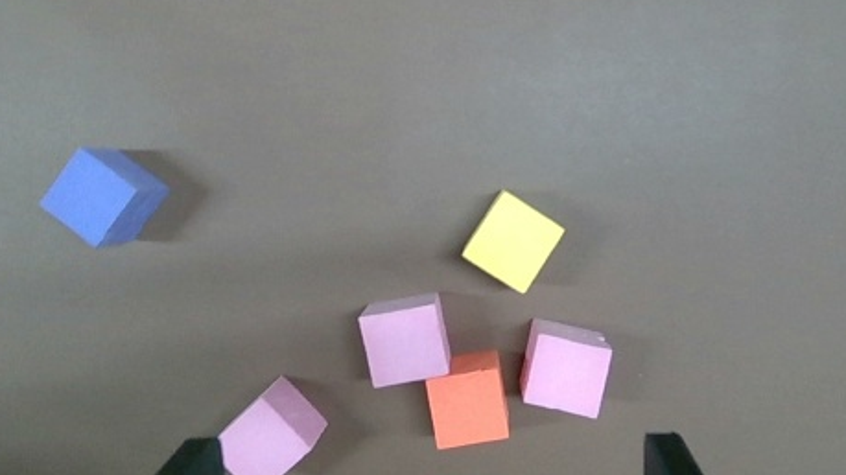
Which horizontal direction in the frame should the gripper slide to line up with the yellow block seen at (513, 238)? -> right
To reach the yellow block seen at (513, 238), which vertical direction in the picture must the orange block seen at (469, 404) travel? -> up
